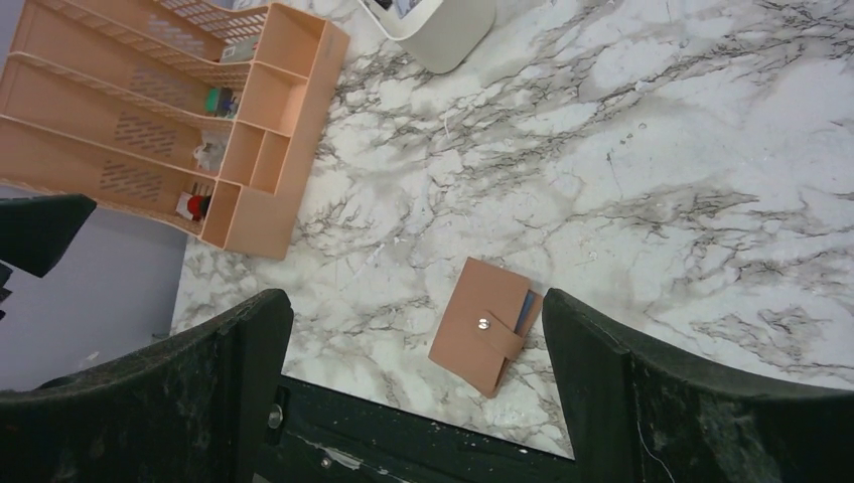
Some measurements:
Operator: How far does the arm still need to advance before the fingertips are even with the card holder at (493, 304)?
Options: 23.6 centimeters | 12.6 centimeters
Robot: 12.6 centimeters
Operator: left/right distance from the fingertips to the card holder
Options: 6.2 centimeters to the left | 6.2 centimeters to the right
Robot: 6.2 centimeters to the right
